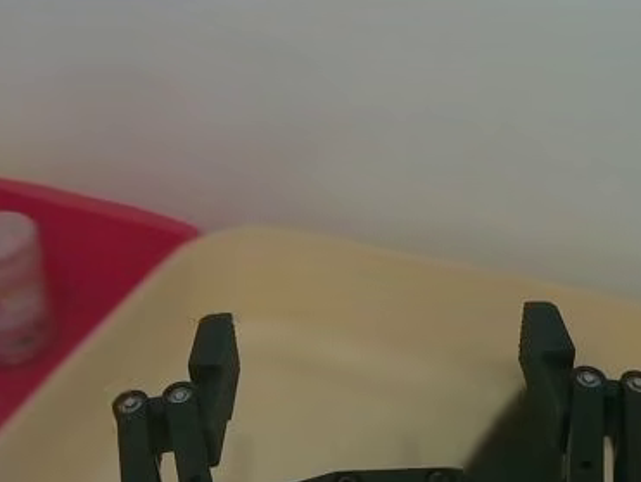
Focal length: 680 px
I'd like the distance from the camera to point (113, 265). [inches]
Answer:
Close to 17.3 in.
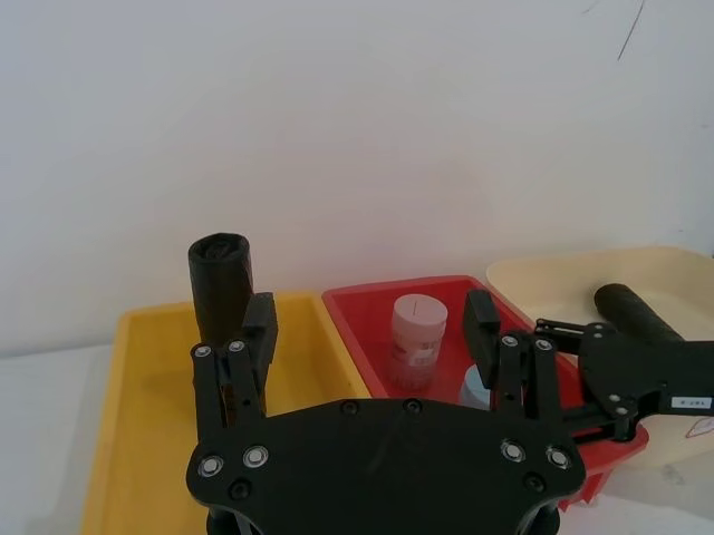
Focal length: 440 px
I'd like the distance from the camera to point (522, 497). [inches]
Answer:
Close to 3.9 in.
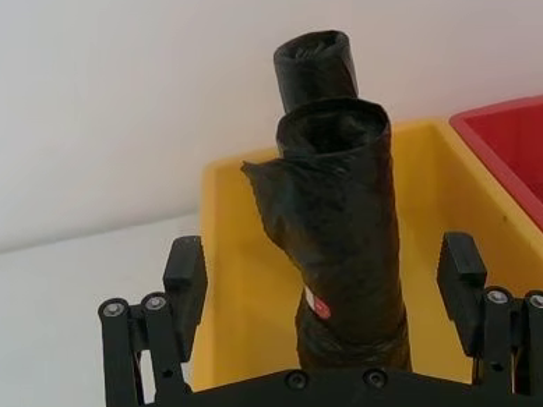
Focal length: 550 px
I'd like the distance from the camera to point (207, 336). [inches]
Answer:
Close to 10.8 in.
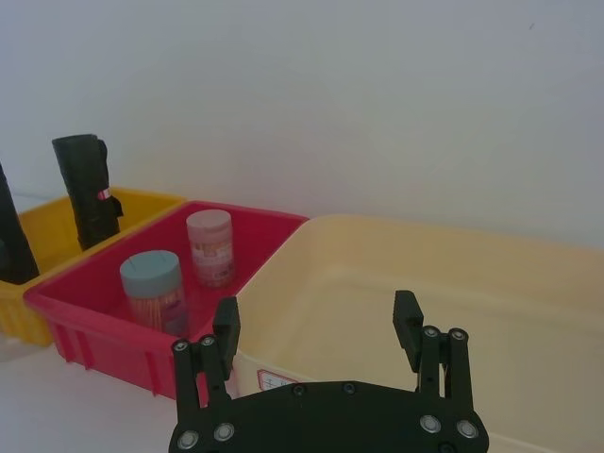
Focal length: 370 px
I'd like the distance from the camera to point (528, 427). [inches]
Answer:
Close to 11.0 in.
